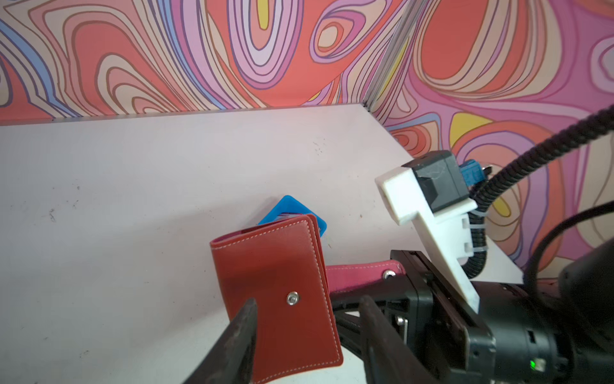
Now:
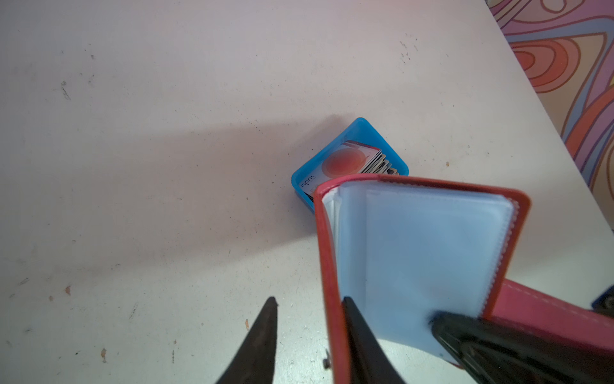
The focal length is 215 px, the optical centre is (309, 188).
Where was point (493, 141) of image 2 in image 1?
hidden
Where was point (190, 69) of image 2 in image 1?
[157, 184]
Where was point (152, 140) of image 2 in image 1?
[123, 240]
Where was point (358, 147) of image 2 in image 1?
[288, 215]
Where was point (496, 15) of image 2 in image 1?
[377, 117]
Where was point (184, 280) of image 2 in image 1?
[148, 353]
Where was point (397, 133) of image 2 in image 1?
[320, 201]
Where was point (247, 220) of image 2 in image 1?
[205, 288]
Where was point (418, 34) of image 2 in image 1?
[325, 135]
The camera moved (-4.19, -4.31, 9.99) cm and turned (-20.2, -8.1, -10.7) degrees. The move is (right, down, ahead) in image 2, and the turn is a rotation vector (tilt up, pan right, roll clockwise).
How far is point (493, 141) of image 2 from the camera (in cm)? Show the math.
Same point in image 1: hidden, so can't triangulate
Estimated depth ≈ 38.9 cm
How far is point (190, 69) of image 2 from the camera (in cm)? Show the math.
Same point in image 1: (157, 184)
Lens distortion: small, but non-square pixels can throw off triangulation
Estimated depth ≈ 28.4 cm
